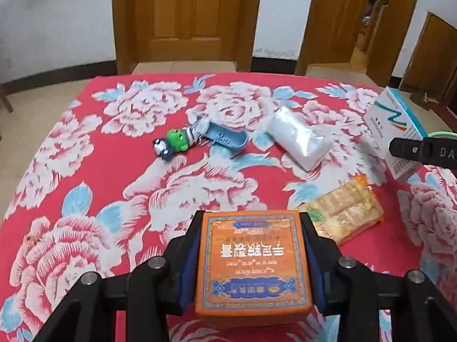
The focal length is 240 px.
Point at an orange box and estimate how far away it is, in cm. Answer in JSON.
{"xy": [252, 264], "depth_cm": 8.5}
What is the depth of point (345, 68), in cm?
208.8
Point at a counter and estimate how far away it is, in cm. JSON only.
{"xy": [75, 171], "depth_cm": 18.5}
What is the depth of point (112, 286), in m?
0.07
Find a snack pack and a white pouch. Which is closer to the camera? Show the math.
Snack pack: at (346, 214), depth ≈ 16.8 cm
White pouch: at (302, 141), depth ≈ 22.4 cm
Depths: 16.8 < 22.4
Closer to the camera: snack pack
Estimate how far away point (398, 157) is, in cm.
19.1
